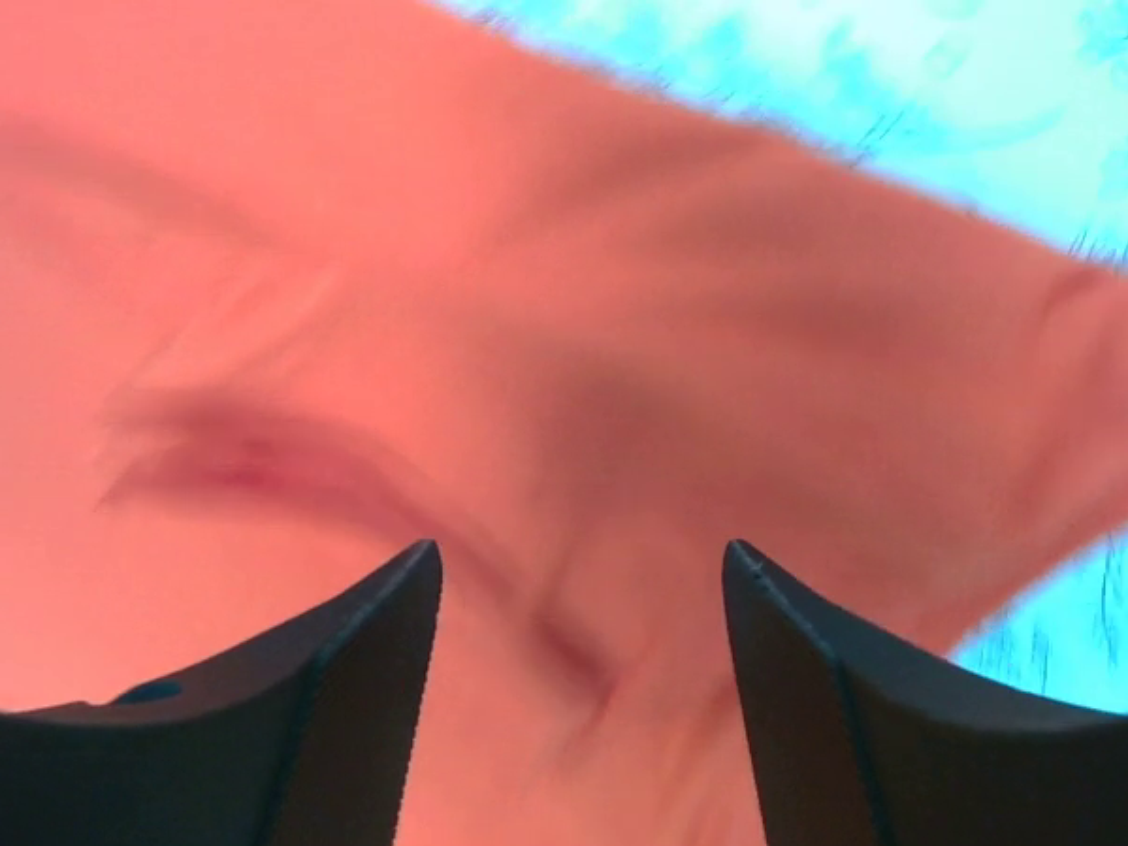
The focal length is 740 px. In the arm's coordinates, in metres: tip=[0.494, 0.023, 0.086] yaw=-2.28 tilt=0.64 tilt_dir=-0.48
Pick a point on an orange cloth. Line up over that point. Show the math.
Orange cloth: at (353, 281)
Spot straight below the gripper: (620, 475)
Gap right in the picture ≈ -0.076 m
Gap up in the picture ≈ 0.052 m
Picture right, in the arm's axes = (cos(yaw), sin(yaw)) = (cos(-2.28), sin(-2.28)) = (-0.651, -0.759)
Picture up, in the arm's axes = (-sin(yaw), cos(yaw)) = (0.759, -0.651)
Move = gap right × picture right + gap up × picture up = -0.076 × (-0.651, -0.759) + 0.052 × (0.759, -0.651) = (0.089, 0.024) m
Target = tip + move = (0.494, 0.023) + (0.089, 0.024) = (0.583, 0.047) m
Distance to move = √(0.089² + 0.024²) = 0.092 m
Lined up before the move (within 0.02 m)? 0.092 ≥ 0.02, so no
